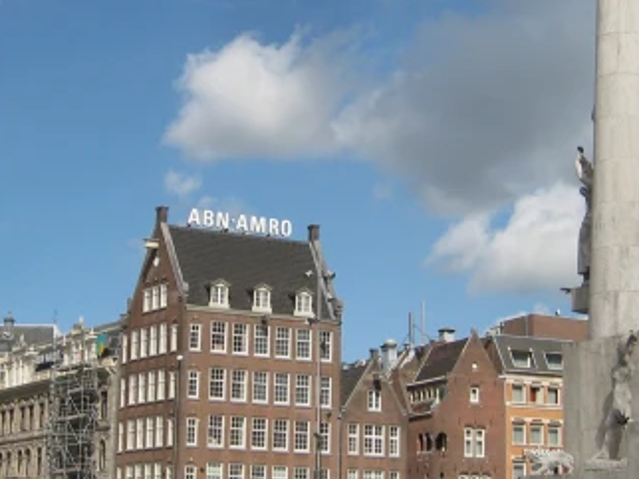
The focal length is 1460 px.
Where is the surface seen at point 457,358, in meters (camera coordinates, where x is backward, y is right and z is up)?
(-75.93, 7.15, -6.18)

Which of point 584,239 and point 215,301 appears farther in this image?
point 215,301

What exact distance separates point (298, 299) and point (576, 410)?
156 ft

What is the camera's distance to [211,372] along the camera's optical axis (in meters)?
68.0

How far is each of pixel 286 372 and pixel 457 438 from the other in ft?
34.5

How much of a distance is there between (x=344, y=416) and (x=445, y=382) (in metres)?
6.96

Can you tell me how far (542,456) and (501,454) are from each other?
174 feet

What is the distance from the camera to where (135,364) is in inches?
2815

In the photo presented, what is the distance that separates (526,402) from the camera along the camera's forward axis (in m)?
77.1

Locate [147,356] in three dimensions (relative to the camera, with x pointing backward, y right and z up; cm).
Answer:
(-7064, -832, -568)

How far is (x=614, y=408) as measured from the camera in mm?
22337

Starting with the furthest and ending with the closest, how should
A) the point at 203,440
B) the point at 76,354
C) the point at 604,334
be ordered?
1. the point at 76,354
2. the point at 203,440
3. the point at 604,334

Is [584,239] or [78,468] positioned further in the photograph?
[78,468]

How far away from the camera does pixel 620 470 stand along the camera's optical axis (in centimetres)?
2154

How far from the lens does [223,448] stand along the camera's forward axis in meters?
67.4

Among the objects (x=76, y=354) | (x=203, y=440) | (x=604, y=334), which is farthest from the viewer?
(x=76, y=354)

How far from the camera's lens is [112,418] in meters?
73.4

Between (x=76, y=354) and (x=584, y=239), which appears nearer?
(x=584, y=239)

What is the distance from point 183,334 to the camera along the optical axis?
6799cm

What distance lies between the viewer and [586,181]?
81.3 feet

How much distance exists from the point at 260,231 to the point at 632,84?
50325mm

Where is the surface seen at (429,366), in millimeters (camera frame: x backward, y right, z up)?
(-78979, 5937, -6859)

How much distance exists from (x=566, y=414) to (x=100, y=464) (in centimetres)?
5384
